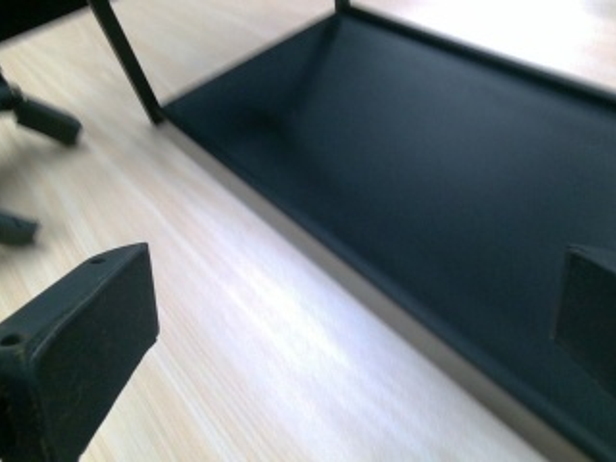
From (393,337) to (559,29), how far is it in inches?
10.64

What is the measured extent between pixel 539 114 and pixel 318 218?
0.150 m

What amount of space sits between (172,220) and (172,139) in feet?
0.260

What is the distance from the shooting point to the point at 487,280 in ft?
0.598

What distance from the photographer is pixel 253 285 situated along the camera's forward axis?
0.199m

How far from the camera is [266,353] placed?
0.175 m

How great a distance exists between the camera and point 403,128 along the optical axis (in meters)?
0.256

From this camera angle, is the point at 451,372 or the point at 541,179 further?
the point at 541,179

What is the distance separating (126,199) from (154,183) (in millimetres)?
19

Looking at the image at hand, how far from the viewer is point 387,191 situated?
0.734 feet

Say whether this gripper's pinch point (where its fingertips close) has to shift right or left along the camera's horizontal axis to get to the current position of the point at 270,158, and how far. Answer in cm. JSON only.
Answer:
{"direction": "left", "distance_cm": 3.3}

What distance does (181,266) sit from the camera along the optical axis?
213 mm

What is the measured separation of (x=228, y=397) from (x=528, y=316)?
0.126 m

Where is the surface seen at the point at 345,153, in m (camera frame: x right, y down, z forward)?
(0.022, -0.046, 0.247)

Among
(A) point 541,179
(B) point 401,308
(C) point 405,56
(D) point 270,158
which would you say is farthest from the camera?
(C) point 405,56

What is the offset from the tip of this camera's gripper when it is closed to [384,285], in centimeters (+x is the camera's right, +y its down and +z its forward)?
(2.3, 1.8, 7.5)

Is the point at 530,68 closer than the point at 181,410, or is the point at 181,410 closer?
the point at 181,410

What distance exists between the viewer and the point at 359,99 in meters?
0.280

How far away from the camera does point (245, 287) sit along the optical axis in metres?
0.199

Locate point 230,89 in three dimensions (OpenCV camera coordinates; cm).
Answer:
(-5.7, -10.4, 30.9)

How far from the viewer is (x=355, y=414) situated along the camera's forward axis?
0.509 feet

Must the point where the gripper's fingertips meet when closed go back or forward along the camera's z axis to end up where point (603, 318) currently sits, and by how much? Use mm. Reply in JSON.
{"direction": "back", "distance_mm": 34}

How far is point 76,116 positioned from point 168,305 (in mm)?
210

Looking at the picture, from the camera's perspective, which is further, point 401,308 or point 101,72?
point 101,72

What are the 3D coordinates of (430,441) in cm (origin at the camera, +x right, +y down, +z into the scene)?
(4.3, 7.5, 14.7)

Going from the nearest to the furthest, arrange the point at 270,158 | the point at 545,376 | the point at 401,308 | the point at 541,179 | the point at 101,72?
the point at 545,376 < the point at 401,308 < the point at 541,179 < the point at 270,158 < the point at 101,72

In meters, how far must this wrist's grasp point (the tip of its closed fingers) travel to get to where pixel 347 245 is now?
0.092
